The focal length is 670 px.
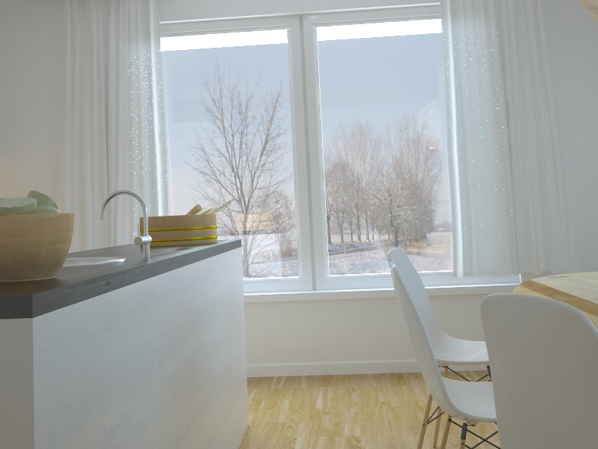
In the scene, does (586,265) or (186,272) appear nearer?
(186,272)

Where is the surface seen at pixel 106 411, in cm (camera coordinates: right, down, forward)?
(-42, 40, 150)

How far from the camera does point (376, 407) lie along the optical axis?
3766 millimetres

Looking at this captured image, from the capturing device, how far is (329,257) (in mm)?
4642

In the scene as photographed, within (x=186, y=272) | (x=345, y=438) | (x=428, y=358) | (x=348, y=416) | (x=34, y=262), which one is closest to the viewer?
(x=34, y=262)

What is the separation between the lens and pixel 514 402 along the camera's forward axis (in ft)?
4.44

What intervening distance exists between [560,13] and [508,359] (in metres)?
3.78

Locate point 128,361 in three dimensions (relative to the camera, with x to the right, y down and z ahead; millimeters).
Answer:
(-414, 329, 1657)

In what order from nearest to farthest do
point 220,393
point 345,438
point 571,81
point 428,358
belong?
point 428,358, point 220,393, point 345,438, point 571,81

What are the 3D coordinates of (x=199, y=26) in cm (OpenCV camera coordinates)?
(-71, -141, 464)

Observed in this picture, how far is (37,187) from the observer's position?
4.67 m

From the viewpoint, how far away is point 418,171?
4.59m

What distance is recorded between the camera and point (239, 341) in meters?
3.36

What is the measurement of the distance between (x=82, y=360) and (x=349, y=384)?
10.2 ft

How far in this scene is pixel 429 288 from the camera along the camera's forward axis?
4466 mm

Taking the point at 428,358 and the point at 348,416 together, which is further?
the point at 348,416

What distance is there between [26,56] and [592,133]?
3.95 meters

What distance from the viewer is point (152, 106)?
4.53m

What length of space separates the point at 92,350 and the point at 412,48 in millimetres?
3696

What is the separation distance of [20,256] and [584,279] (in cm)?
242

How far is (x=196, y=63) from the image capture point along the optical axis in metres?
4.68

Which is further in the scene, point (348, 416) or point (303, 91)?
point (303, 91)

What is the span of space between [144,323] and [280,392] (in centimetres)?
250
